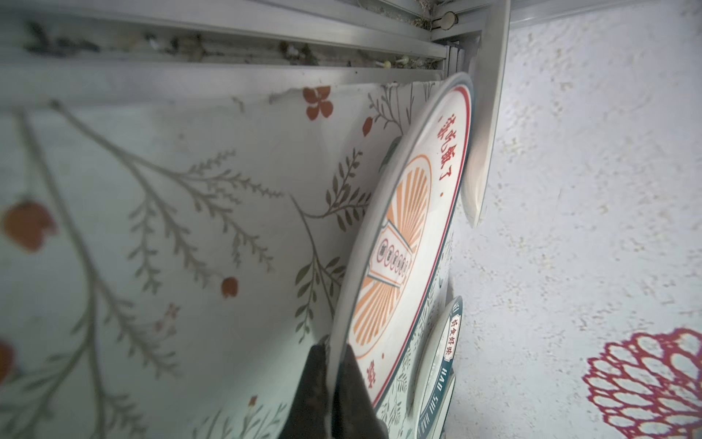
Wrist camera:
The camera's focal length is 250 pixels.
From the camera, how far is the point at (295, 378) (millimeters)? 113
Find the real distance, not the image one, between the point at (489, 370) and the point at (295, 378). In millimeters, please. 454
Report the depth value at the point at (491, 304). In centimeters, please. 37.0
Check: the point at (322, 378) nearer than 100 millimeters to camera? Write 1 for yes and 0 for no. 1
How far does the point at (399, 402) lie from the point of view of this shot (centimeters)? 26.1
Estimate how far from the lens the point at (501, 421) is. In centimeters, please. 43.9
